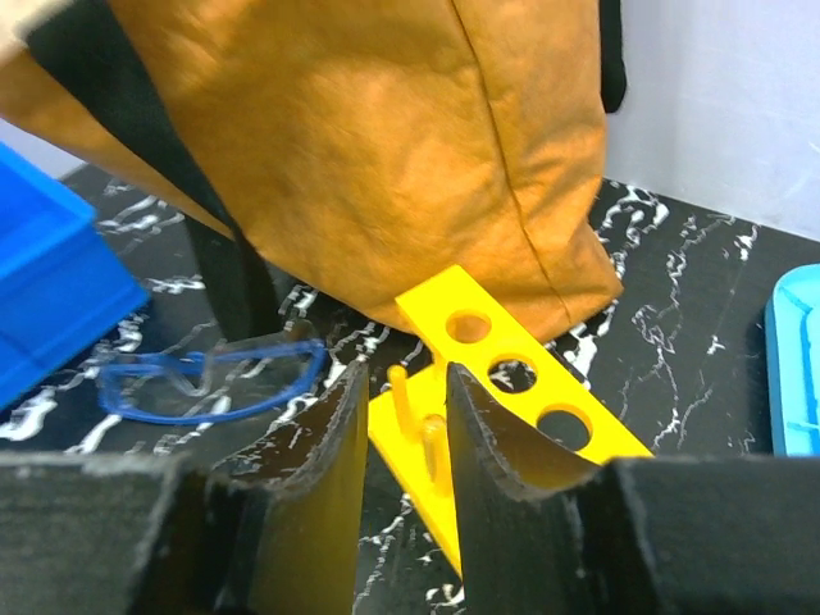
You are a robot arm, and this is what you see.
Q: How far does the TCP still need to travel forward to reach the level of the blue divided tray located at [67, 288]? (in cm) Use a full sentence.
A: The forward distance from the fingertips along the tool axis to the blue divided tray located at [67, 288] is 14.6 cm.
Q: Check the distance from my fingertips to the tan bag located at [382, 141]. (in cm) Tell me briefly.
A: The tan bag lies roughly 14.1 cm from the fingertips.
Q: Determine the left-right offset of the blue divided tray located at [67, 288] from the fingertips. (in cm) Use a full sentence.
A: Taken left-right from the claw, the blue divided tray located at [67, 288] is located 23.0 cm to the left.
